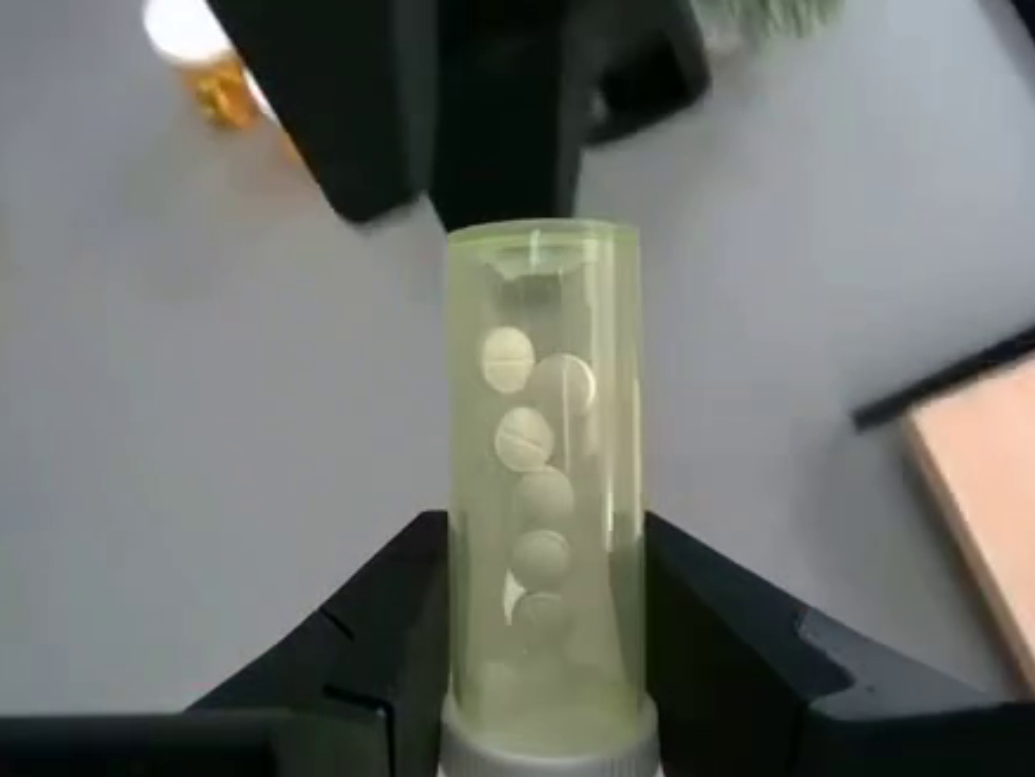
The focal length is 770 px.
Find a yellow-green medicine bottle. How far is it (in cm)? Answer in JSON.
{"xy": [543, 451], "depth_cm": 8.5}
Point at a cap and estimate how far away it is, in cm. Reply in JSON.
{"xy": [545, 763], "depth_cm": 8.1}
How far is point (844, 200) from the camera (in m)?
0.42
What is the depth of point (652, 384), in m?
0.39
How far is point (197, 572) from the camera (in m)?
0.37
